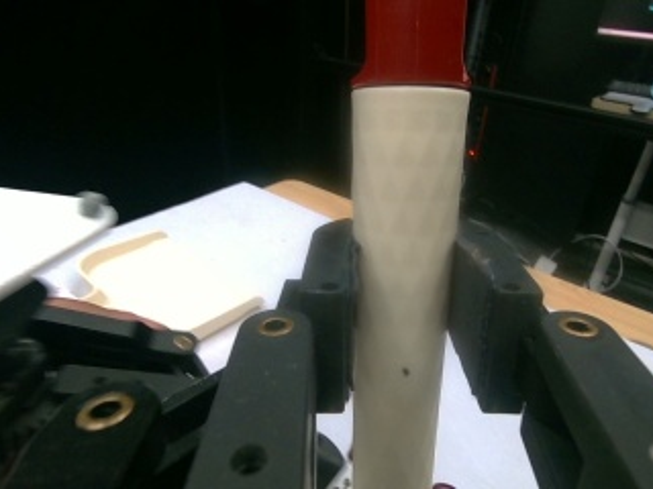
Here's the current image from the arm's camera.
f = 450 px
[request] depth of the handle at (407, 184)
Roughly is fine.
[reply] 9 centimeters
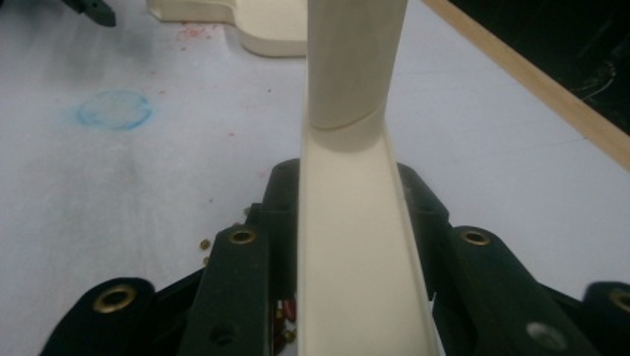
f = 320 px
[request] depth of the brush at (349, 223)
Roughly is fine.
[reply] 8 centimeters
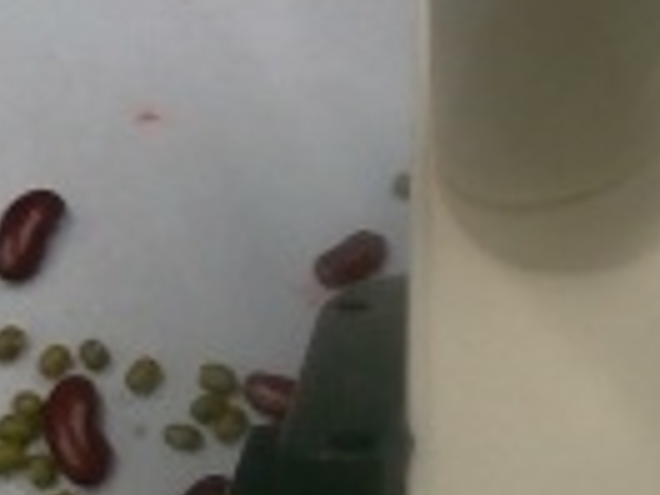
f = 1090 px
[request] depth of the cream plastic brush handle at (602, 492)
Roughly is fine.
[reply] 8 centimeters
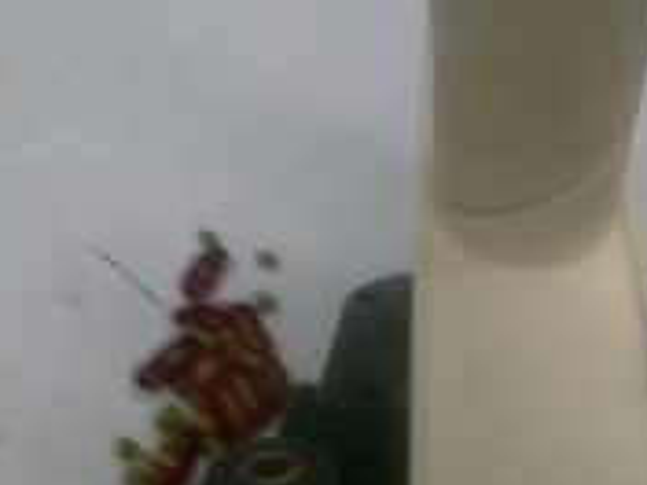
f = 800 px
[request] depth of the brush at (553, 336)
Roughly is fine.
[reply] 9 centimeters
